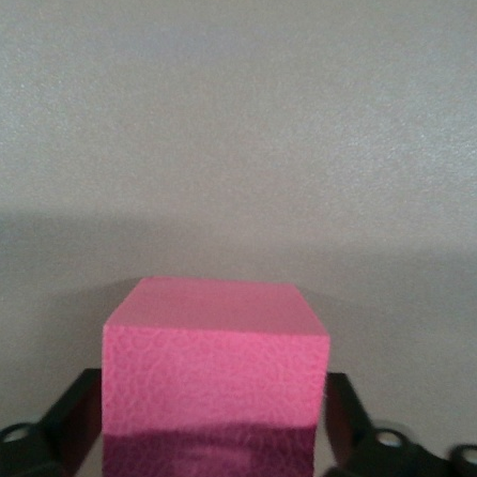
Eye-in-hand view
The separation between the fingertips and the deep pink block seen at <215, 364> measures 6.4 centimetres.
